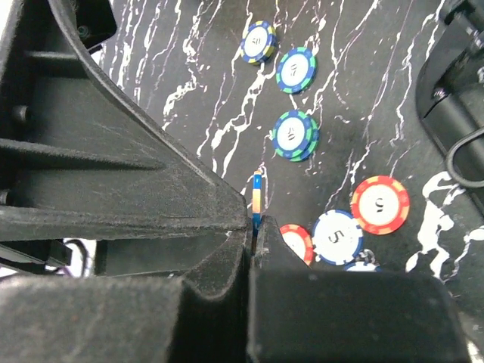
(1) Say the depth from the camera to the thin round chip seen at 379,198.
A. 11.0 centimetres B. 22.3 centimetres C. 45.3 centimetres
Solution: B. 22.3 centimetres
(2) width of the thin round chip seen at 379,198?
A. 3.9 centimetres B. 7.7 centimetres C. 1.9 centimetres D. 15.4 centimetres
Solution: A. 3.9 centimetres
